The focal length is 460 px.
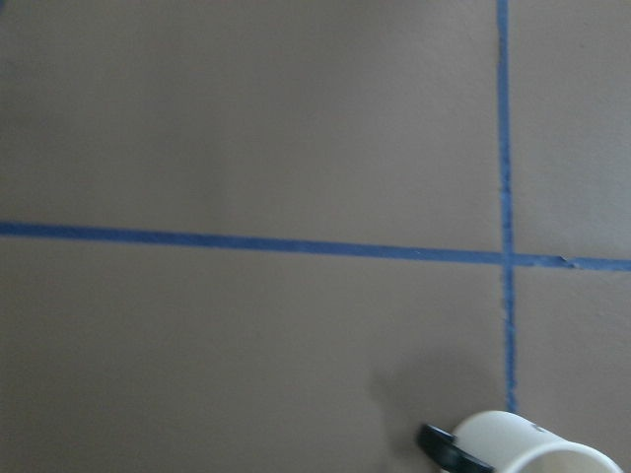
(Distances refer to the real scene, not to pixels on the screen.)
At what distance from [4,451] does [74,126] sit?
0.224 meters

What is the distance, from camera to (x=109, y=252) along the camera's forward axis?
0.316m

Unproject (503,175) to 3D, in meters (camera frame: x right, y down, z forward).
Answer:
(0.146, -0.050, 0.358)

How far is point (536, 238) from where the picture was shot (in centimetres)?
36.1

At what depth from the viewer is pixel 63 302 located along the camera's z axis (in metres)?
0.311

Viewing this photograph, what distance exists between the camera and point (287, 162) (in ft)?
1.100

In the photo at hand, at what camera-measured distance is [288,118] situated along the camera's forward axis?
0.336m

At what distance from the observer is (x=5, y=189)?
30.8 cm

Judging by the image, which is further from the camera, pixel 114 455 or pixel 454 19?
pixel 454 19

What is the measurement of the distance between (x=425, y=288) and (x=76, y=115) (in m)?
0.278

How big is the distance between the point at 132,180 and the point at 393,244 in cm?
19.3

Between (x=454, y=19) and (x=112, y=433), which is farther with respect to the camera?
(x=454, y=19)

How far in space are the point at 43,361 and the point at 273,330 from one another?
15.5cm

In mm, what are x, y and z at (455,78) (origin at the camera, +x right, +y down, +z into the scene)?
(108, -125, 355)

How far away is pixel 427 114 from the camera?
13.83 inches

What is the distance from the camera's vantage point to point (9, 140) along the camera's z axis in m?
0.310

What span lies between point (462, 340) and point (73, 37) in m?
0.356

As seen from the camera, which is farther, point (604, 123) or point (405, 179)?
point (604, 123)

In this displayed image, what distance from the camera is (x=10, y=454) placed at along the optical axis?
30.4 cm

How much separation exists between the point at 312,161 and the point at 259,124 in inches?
1.81

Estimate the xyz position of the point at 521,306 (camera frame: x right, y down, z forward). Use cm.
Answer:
(16.0, 5.3, 35.7)
